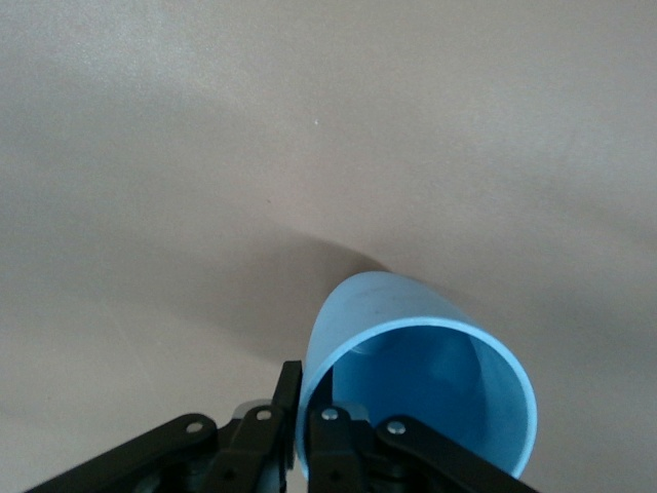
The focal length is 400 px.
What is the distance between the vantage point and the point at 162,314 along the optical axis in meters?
0.219

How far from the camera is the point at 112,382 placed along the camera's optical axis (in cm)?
22.8

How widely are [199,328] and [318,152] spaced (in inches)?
4.56

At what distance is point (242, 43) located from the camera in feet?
0.619

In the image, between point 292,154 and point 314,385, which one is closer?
point 314,385

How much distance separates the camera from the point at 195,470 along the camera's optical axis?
10.7 centimetres

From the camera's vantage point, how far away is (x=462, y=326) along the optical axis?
0.118 metres

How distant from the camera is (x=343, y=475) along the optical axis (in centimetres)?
8.6

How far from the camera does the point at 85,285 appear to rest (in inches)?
8.47

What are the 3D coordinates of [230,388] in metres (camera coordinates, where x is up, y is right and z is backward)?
(-0.080, -0.058, -0.229)

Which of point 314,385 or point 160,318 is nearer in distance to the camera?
point 314,385

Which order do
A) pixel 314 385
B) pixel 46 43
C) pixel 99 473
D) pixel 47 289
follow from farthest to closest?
pixel 47 289 > pixel 46 43 > pixel 314 385 > pixel 99 473

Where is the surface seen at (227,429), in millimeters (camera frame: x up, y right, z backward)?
(-54, -31, -119)

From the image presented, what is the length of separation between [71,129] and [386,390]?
204 mm

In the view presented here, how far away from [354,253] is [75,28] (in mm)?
173

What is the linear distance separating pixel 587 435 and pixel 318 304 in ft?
0.592

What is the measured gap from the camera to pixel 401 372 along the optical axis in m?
0.206

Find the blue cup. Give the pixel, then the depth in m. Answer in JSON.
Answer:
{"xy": [421, 385], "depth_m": 0.193}
